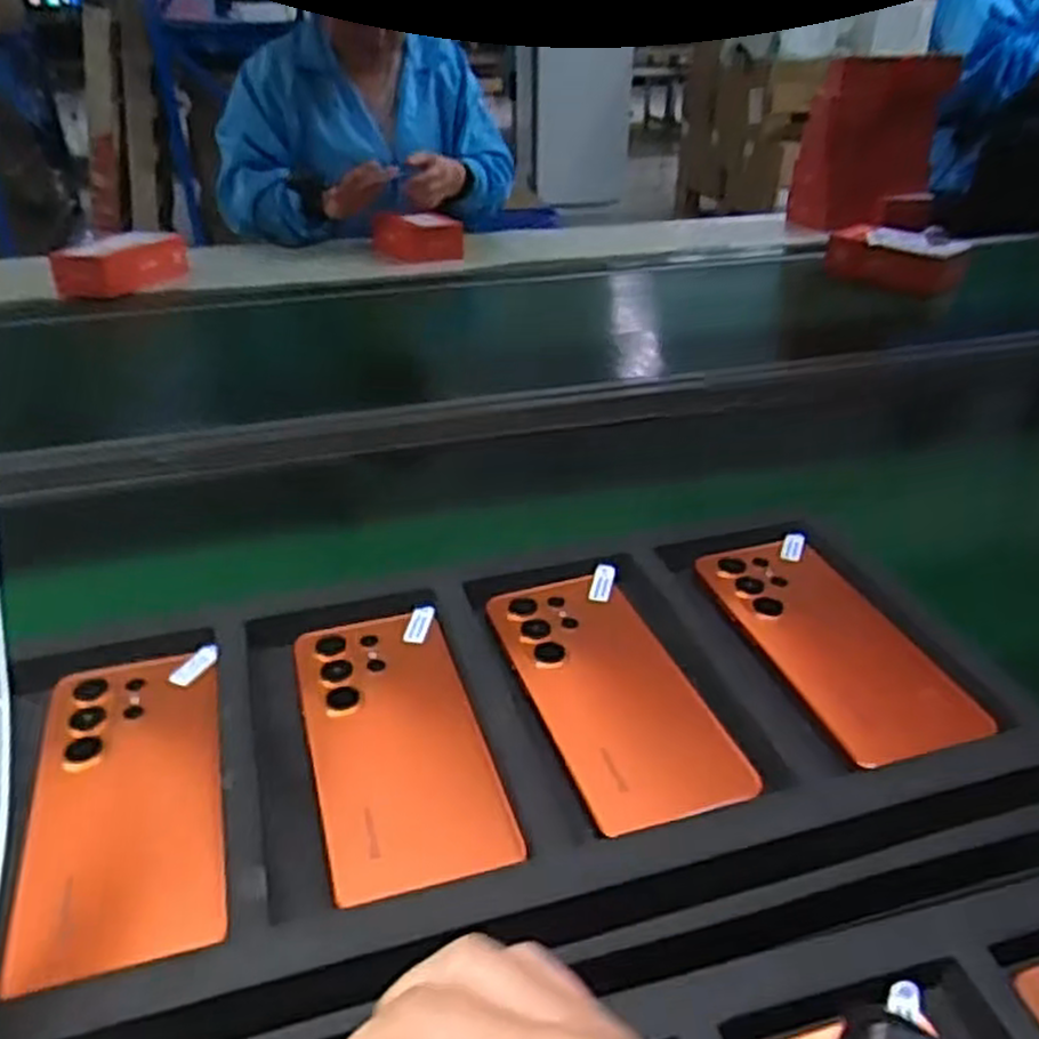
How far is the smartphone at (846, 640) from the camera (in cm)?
46.4
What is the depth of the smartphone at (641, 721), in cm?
43.5
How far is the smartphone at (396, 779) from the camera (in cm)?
40.9
